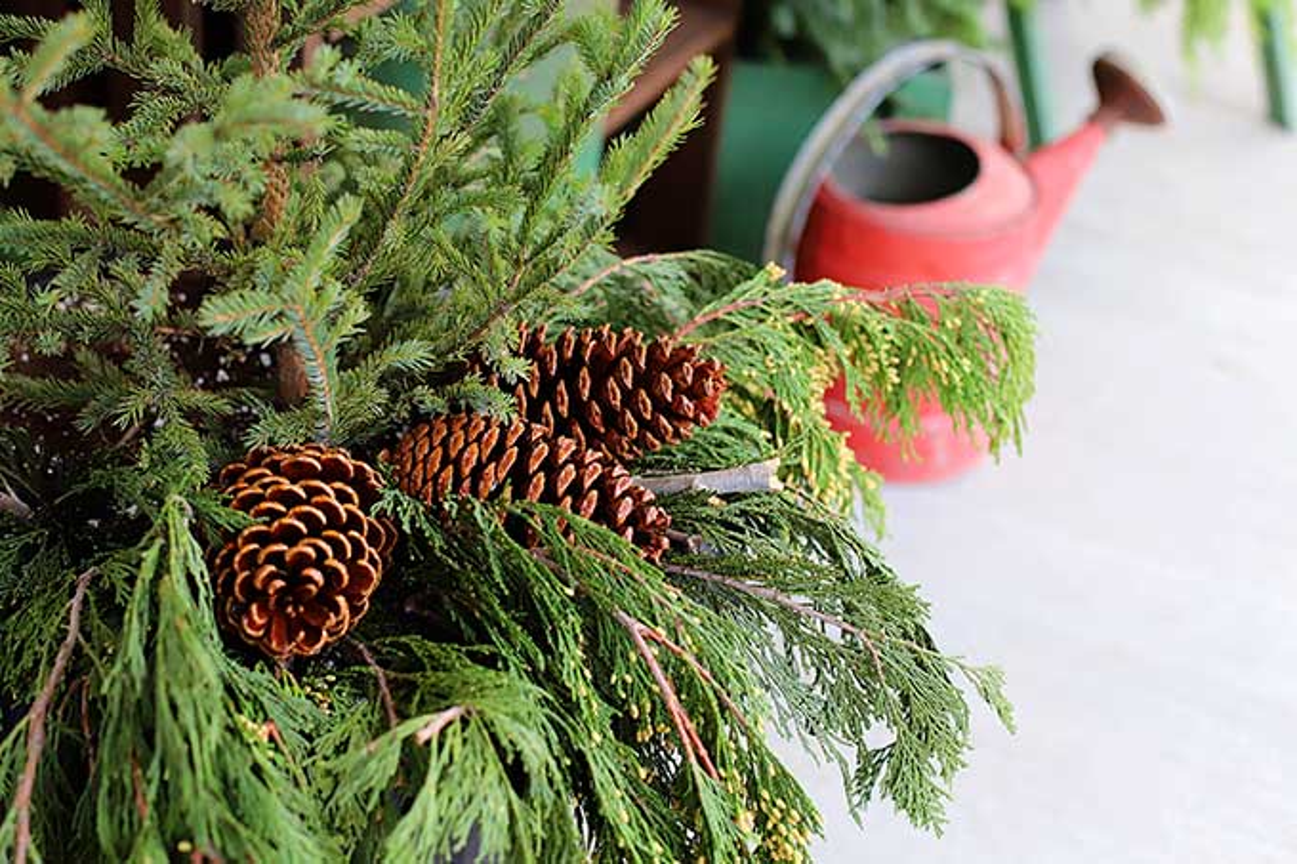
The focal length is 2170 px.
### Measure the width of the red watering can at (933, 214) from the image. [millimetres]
Around 172 millimetres across.

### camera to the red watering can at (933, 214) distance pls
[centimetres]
The depth is 141.6 centimetres.

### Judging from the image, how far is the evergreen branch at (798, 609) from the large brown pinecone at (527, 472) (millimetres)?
roughly 134 millimetres

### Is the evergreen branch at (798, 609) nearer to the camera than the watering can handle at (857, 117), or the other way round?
It looks like the evergreen branch is nearer.

